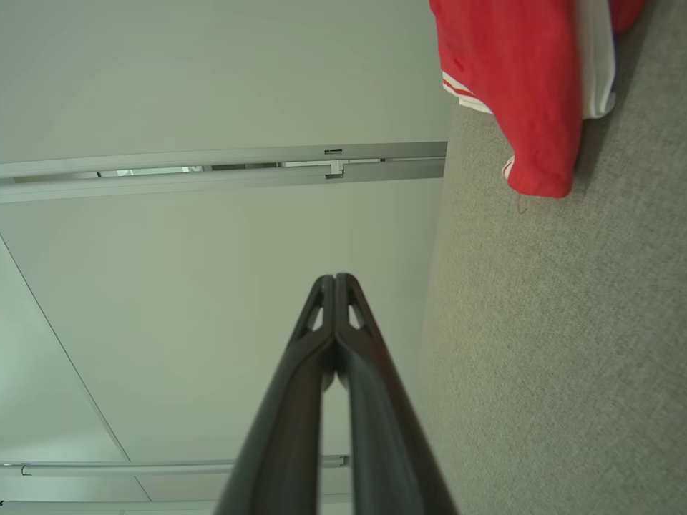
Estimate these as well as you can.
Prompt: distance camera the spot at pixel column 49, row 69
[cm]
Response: 39.2 centimetres from the camera.

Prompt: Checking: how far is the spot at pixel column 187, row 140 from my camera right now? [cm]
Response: Approximately 44.6 centimetres.

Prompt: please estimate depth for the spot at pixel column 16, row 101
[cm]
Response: Its depth is about 40.6 centimetres.

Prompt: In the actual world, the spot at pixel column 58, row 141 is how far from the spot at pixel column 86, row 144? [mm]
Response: I'd say 38 millimetres.

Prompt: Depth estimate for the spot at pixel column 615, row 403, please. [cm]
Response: Roughly 16.3 centimetres from the viewpoint.

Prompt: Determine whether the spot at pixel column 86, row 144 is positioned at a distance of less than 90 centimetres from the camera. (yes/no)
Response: yes

